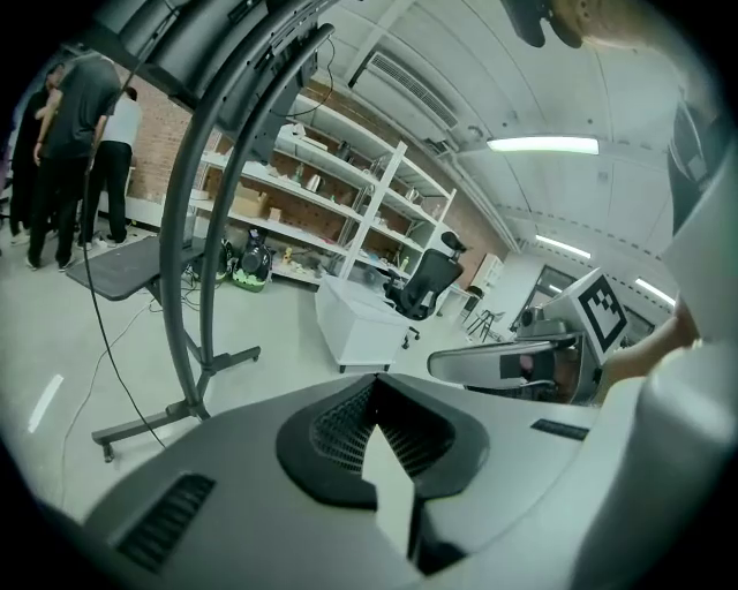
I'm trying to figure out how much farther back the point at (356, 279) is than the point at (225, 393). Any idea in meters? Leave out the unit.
2.2
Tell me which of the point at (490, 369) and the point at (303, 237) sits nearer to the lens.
point at (490, 369)
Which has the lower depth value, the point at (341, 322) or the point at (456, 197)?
point at (341, 322)
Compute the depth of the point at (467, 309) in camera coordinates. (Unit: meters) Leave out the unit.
4.2
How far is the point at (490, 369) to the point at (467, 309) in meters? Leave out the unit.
4.8
